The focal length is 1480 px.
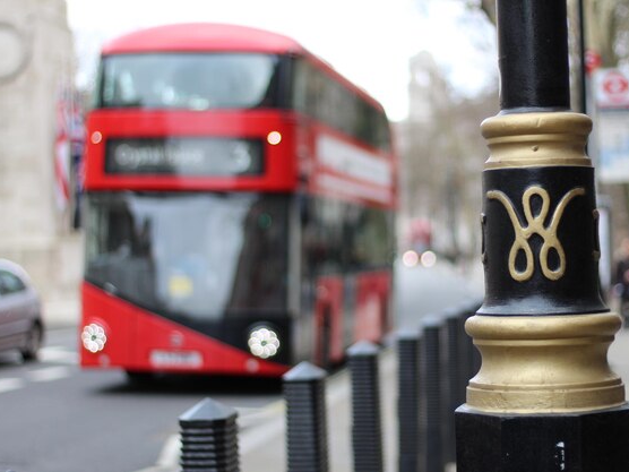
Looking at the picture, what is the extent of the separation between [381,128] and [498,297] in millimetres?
20265

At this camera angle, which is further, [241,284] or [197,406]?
[241,284]

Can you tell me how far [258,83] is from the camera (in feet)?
53.0

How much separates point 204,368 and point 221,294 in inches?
32.1

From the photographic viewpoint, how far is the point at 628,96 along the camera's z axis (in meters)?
17.6

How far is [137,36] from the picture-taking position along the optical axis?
1687 centimetres

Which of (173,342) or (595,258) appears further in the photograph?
(173,342)

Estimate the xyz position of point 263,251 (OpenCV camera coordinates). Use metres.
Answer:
(-0.56, 0.17, 15.98)

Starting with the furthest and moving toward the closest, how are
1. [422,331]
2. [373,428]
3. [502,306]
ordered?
[422,331] → [373,428] → [502,306]

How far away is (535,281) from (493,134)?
0.46 m

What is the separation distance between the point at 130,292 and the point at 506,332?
12236 mm

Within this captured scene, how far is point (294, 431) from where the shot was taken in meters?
6.45

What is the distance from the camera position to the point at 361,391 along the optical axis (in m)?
8.55

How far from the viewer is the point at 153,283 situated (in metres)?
16.0

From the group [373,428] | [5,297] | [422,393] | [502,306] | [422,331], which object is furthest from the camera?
[5,297]

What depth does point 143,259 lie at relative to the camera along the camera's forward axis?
16.0m

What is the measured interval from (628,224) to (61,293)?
1702 cm

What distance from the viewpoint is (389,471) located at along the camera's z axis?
10.6m

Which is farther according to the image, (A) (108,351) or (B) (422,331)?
(A) (108,351)

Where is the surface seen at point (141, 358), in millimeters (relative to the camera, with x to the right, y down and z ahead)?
(-1869, 1324, 16052)

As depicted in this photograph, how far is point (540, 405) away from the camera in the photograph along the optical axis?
13.2ft

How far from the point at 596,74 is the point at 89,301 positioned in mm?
6798

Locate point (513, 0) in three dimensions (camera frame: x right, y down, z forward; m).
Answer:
(0.57, -0.68, 4.28)
